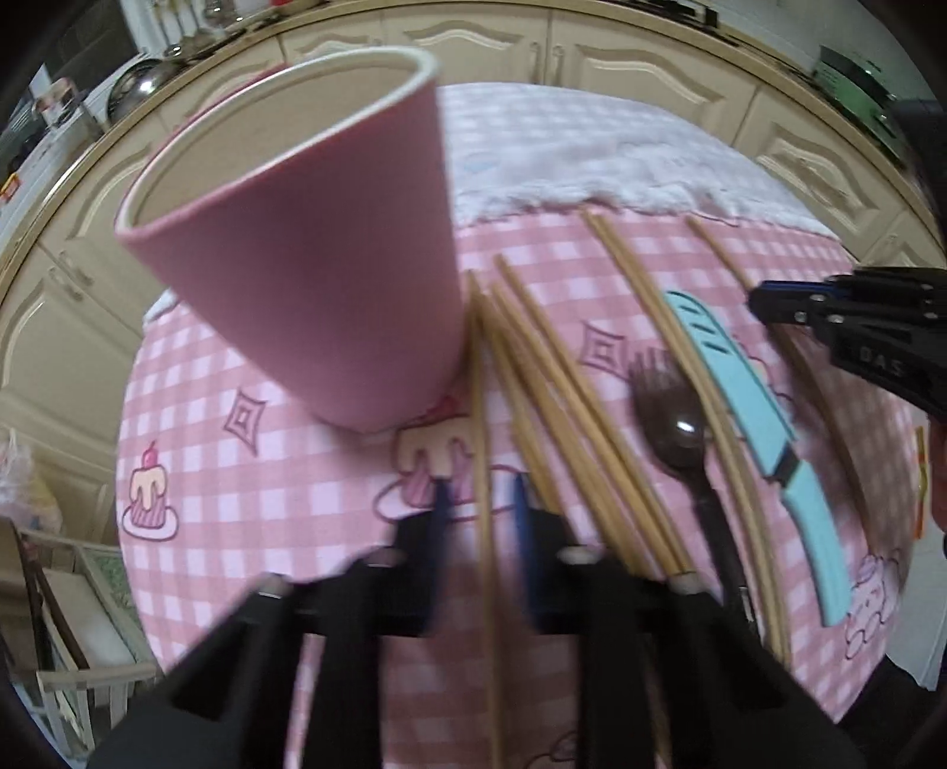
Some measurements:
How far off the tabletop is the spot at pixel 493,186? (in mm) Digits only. 0
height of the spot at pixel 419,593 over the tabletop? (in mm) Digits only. 46
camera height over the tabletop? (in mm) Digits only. 131
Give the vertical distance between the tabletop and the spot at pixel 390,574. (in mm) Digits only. 44
